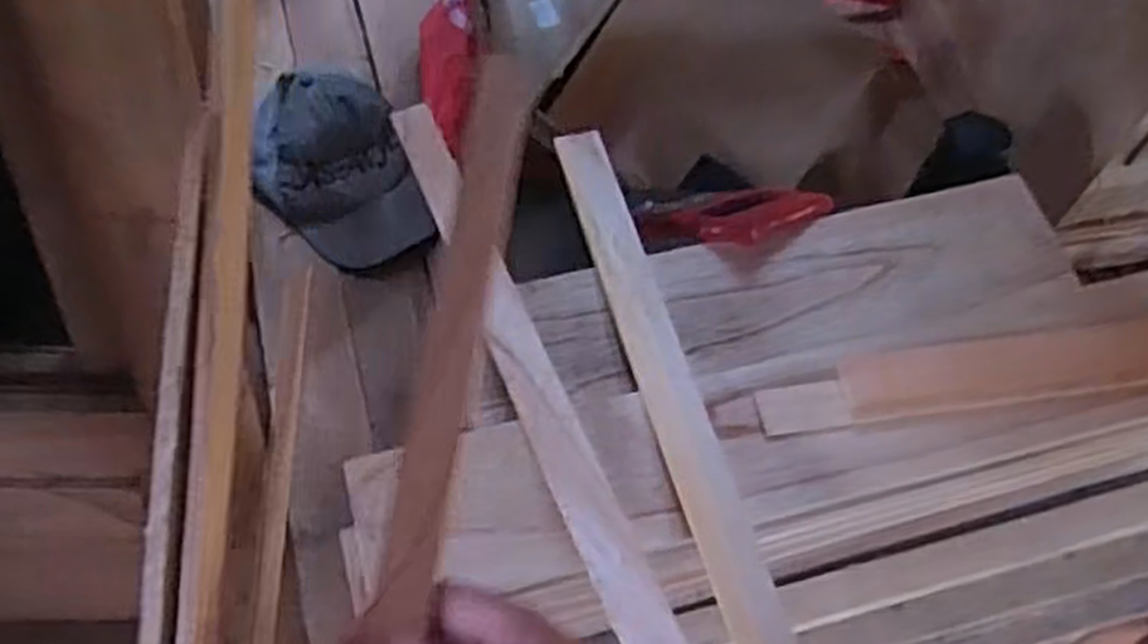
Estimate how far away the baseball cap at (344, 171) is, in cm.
100.9
